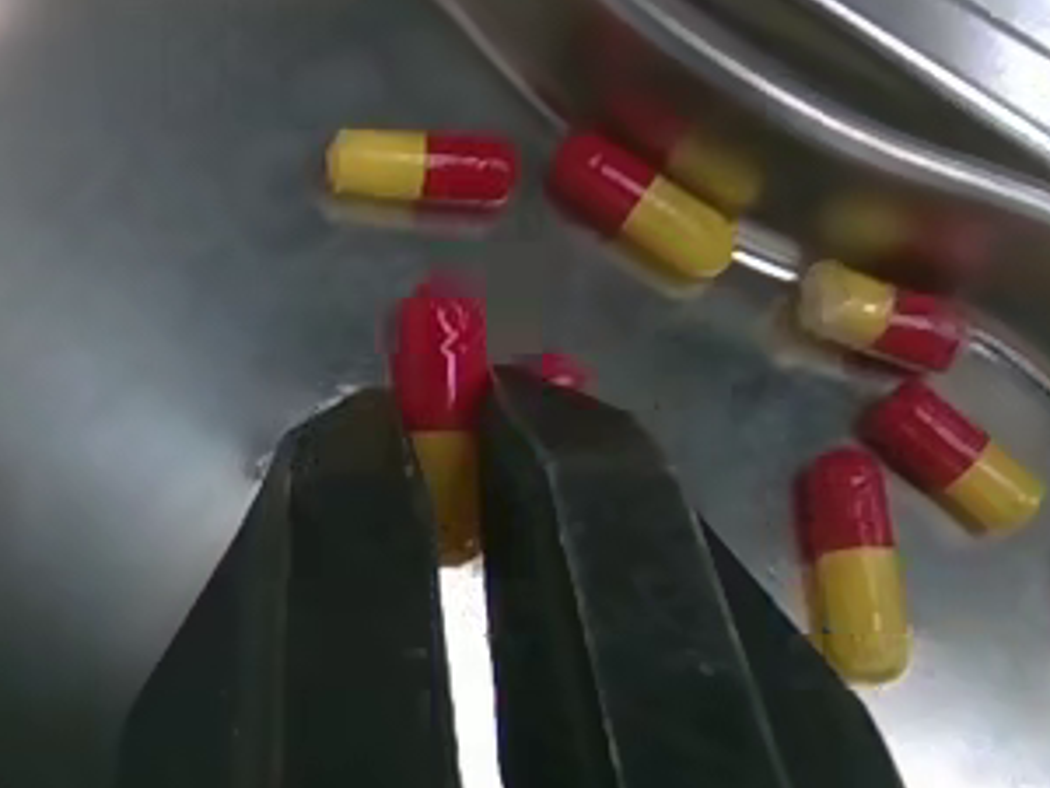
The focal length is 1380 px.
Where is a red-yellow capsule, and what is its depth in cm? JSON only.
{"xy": [915, 330], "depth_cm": 14.6}
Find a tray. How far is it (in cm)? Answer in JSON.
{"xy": [19, 71], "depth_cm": 15.4}
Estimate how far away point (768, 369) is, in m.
0.148
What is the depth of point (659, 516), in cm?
7.5
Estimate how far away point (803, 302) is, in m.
0.150
